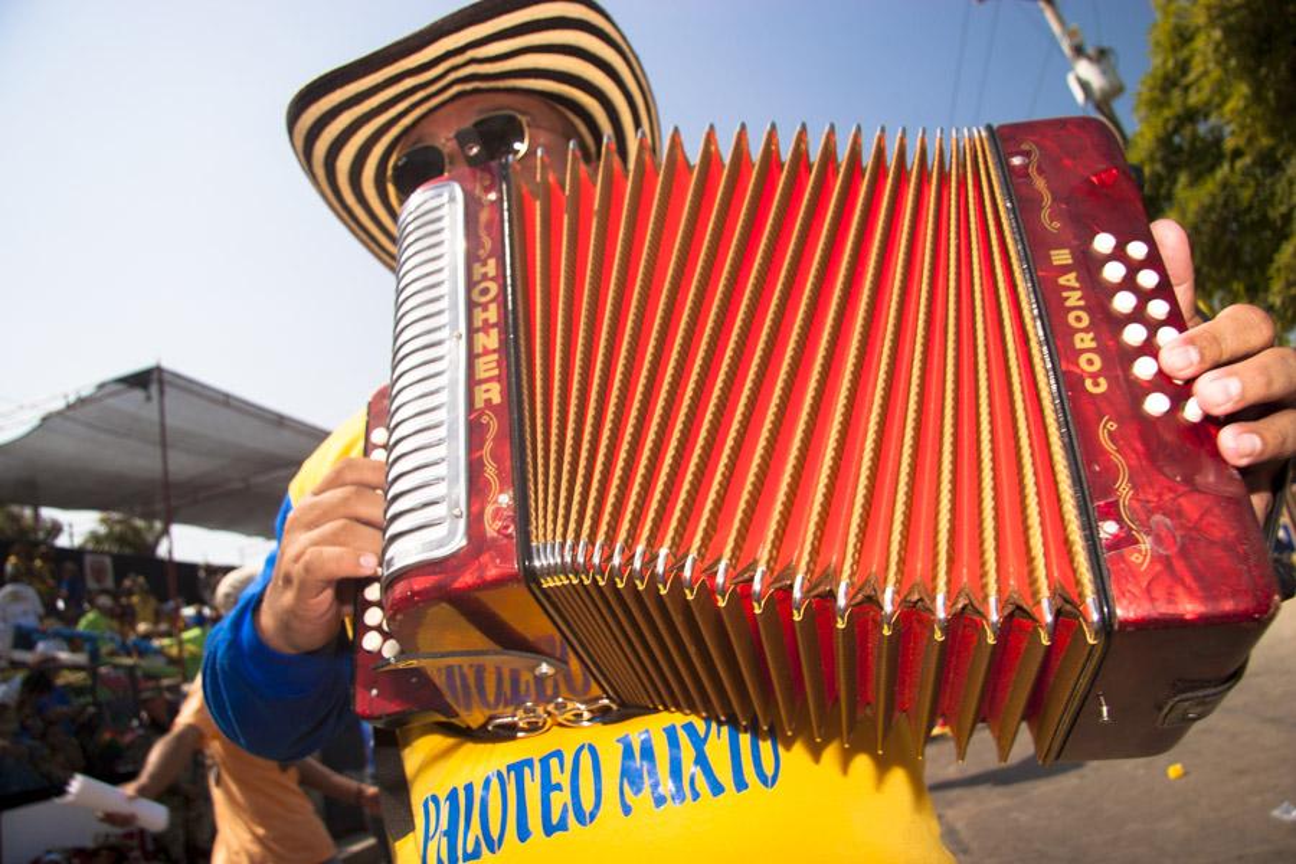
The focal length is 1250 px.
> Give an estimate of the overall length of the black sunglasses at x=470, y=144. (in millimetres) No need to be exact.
115 millimeters
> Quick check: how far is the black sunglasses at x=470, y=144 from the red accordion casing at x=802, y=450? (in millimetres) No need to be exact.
405 millimeters
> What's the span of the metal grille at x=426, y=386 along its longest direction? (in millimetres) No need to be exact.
241 millimeters
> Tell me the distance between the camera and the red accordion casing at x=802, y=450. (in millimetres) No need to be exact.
720 millimeters
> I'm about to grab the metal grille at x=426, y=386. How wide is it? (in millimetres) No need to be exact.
48 millimeters
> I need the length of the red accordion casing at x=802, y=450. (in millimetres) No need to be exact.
514 millimeters
